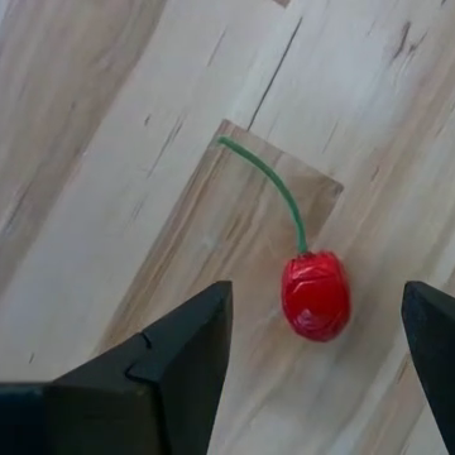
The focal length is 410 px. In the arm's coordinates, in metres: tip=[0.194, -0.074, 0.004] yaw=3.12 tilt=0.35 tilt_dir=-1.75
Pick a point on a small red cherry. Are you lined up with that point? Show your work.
Small red cherry: at (315, 291)
Where the gripper would land: (321, 297)
Error right in the image ≈ -0.002 m
Error up in the image ≈ 0.002 m
Image right, in the arm's axes = (cos(yaw), sin(yaw)) = (cos(3.12), sin(3.12)) = (-1.000, 0.022)
Image up, in the arm's axes = (-sin(yaw), cos(yaw)) = (-0.022, -1.000)
Move = error right * image right + error up * image up = -0.002 * (-1.000, 0.022) + 0.002 * (-0.022, -1.000) = (0.002, -0.002) m
New position = tip + move = (0.194, -0.074) + (0.002, -0.002) = (0.196, -0.076) m
Distance to move = sqrt(0.002^2 + (-0.002)^2) = 0.003 m
Lined up (within 0.02 m)? 0.003 < 0.02, so yes
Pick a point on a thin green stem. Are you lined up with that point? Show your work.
Thin green stem: at (225, 140)
Where the gripper would land: (321, 297)
Error right in the image ≈ -0.029 m
Error up in the image ≈ 0.048 m
Image right, in the arm's axes = (cos(yaw), sin(yaw)) = (cos(3.12), sin(3.12)) = (-1.000, 0.022)
Image up, in the arm's axes = (-sin(yaw), cos(yaw)) = (-0.022, -1.000)
Move = error right * image right + error up * image up = -0.029 * (-1.000, 0.022) + 0.048 * (-0.022, -1.000) = (0.028, -0.049) m
New position = tip + move = (0.194, -0.074) + (0.028, -0.049) = (0.222, -0.123) m
Distance to move = sqrt(0.028^2 + (-0.049)^2) = 0.056 m
Lined up (within 0.02 m)? 0.056 >= 0.02, so no
